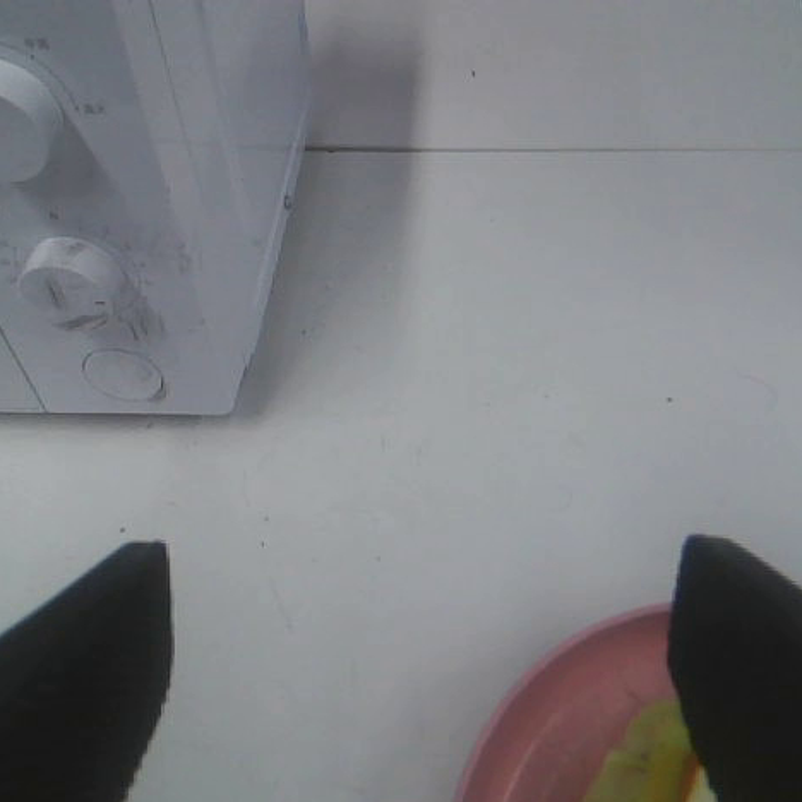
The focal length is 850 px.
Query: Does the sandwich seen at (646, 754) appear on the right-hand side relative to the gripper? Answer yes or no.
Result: yes
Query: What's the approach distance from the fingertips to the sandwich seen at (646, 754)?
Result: 0.128 meters
